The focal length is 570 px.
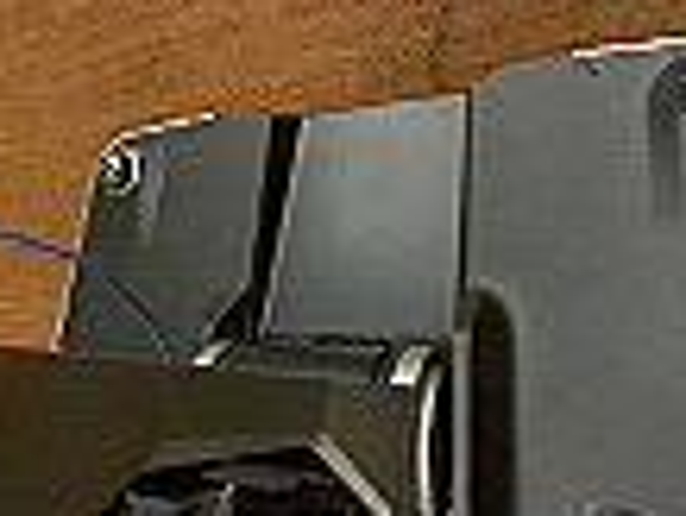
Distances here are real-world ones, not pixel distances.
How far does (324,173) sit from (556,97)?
0.208 meters

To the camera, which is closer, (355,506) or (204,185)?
(355,506)

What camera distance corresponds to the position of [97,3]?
3.330 feet

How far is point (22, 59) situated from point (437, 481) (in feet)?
3.672

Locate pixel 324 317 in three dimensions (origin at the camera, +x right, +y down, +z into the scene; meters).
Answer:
(-0.016, 0.051, 0.482)

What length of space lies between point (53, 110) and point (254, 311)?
0.780 meters

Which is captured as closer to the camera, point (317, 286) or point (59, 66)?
point (317, 286)

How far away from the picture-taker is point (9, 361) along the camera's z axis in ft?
0.450

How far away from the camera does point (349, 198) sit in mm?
518

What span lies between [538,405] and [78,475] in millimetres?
313

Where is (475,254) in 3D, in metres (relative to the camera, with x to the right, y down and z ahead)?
(0.098, -0.002, 0.425)

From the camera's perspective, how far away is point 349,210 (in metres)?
0.512

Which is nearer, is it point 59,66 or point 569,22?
point 569,22

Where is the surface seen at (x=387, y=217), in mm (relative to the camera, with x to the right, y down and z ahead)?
(38, -35, 496)

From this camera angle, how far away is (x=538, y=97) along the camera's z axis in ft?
1.461

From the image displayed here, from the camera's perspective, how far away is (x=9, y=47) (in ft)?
3.593

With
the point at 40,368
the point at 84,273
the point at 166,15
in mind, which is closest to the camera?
the point at 40,368

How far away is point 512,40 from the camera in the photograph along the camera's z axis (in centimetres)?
72.2

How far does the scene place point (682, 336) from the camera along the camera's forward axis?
1.233 feet

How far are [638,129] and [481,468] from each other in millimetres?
264

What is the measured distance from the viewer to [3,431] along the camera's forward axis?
0.434ft

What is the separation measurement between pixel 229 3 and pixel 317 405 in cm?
83.2

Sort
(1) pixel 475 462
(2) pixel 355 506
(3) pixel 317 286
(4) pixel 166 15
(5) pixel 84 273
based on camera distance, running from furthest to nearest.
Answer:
1. (4) pixel 166 15
2. (5) pixel 84 273
3. (3) pixel 317 286
4. (1) pixel 475 462
5. (2) pixel 355 506
